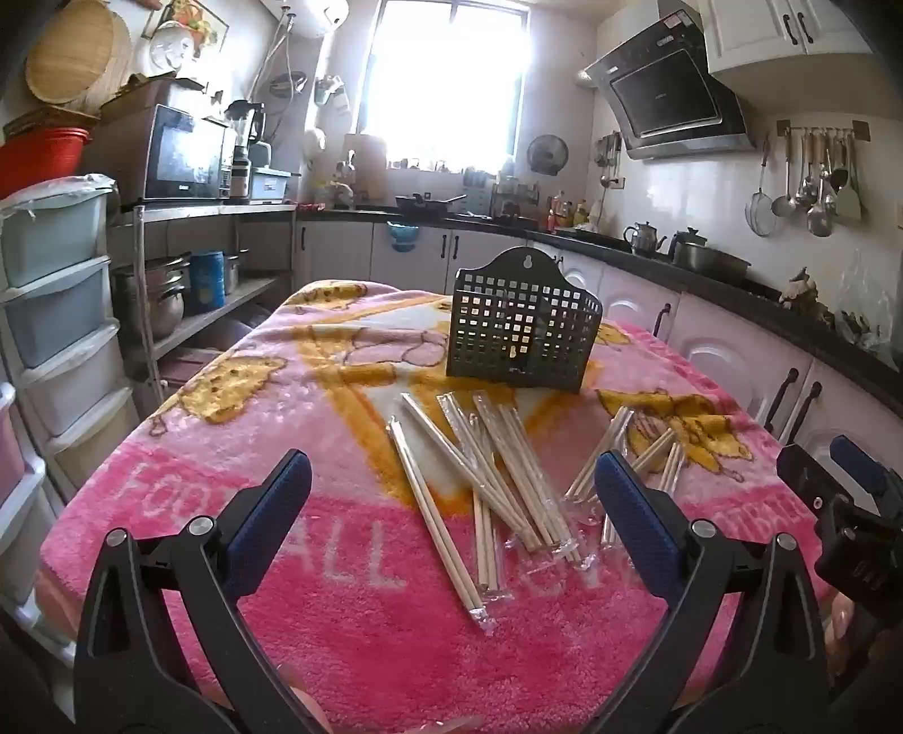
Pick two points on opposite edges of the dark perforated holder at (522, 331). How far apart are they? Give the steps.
True size: about 17.6 cm
Edge pixels: (451, 311), (600, 324)
Size in the image = sqrt((600 - 451)^2 + (324 - 311)^2) = 150 px
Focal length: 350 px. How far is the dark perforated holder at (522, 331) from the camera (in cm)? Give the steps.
Depth = focal length * true size / size in the image = 350 * 17.6 / 150 = 41.1 cm
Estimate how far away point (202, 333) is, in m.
1.093
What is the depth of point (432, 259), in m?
1.774
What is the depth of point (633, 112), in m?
1.245
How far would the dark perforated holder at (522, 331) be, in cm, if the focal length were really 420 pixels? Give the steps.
Depth = focal length * true size / size in the image = 420 * 17.6 / 150 = 49.3 cm
